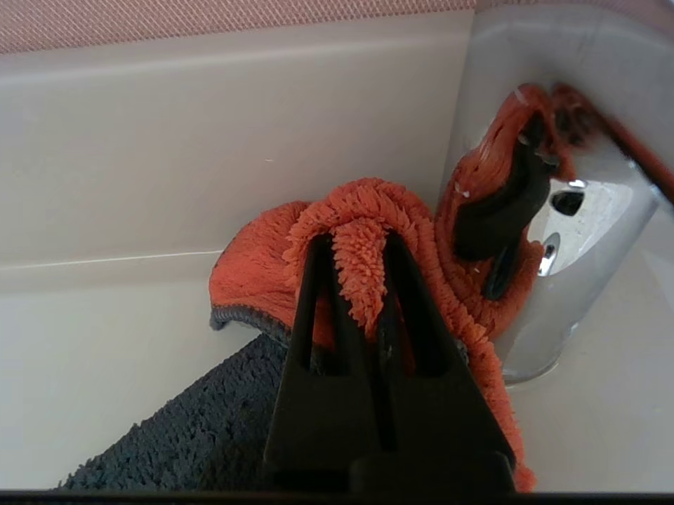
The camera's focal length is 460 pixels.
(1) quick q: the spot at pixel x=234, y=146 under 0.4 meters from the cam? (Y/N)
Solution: Y.
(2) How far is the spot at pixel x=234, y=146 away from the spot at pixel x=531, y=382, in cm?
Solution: 15.6
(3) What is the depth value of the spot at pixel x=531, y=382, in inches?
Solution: 7.1
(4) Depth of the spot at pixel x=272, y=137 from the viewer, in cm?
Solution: 19.7
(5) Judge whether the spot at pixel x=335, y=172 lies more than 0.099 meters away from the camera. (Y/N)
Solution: Y.
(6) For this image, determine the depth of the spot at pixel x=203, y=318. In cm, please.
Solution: 21.2
